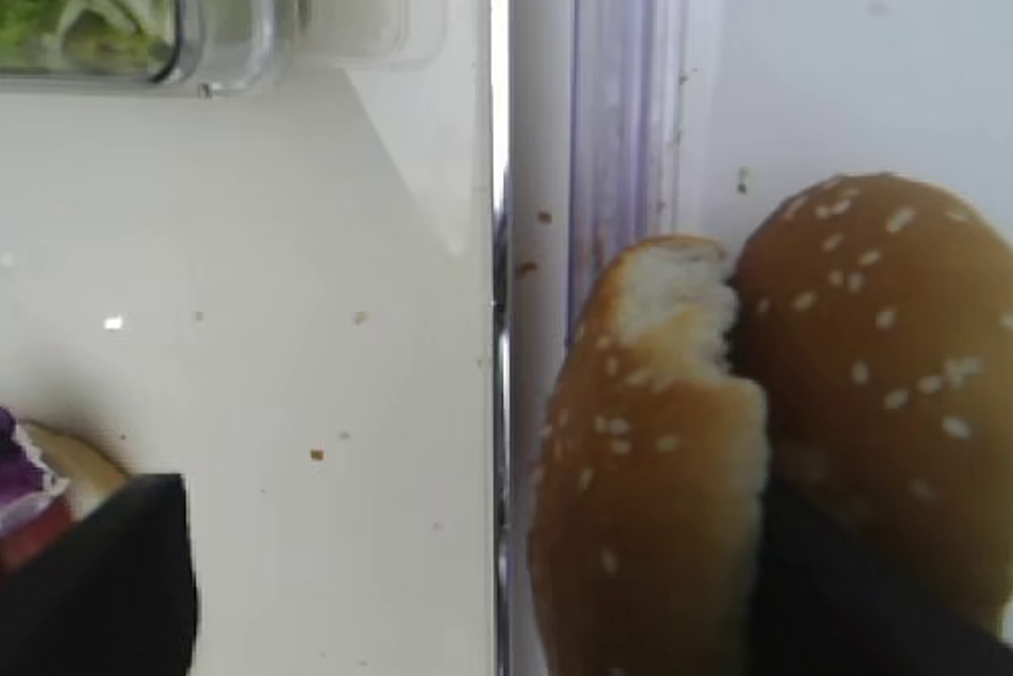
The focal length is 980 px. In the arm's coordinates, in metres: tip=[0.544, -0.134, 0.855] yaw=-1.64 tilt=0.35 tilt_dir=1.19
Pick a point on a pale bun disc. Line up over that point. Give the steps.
Pale bun disc: at (896, 341)
Spot straight below the gripper: (597, 339)
Error right in the picture ~ 0.047 m
Error up in the picture ~ 0.026 m
Picture right, in the arm's axes = (cos(yaw), sin(yaw)) = (cos(-1.64), sin(-1.64)) = (-0.069, -0.998)
Picture up, in the arm's axes = (-sin(yaw), cos(yaw)) = (0.998, -0.069)
Move = error right * picture right + error up * picture up = 0.047 * (-0.069, -0.998) + 0.026 * (0.998, -0.069) = (0.023, -0.049) m
Target = tip + move = (0.544, -0.134) + (0.023, -0.049) = (0.567, -0.183) m
Distance to move = sqrt(0.023**2 + (-0.049)**2) = 0.054 m
Lined up before the move (within 0.02 m)? 0.054 >= 0.02, so no
